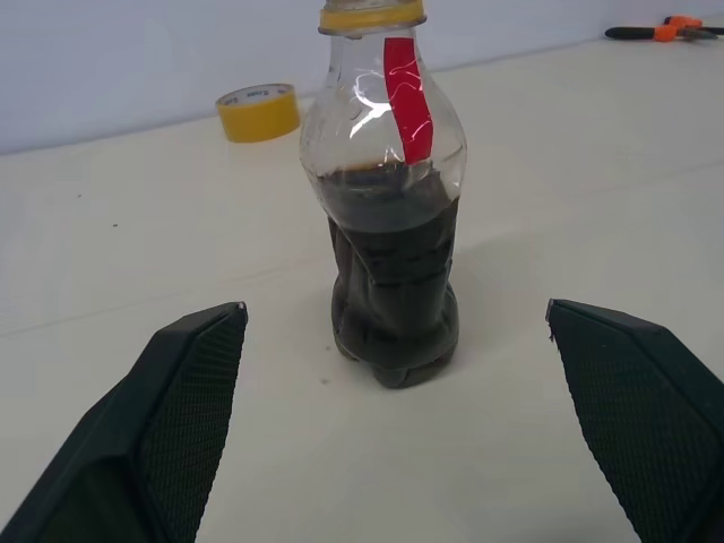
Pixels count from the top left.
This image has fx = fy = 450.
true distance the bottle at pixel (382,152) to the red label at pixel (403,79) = 2 cm
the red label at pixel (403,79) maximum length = 4 cm
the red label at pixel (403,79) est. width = 1 cm
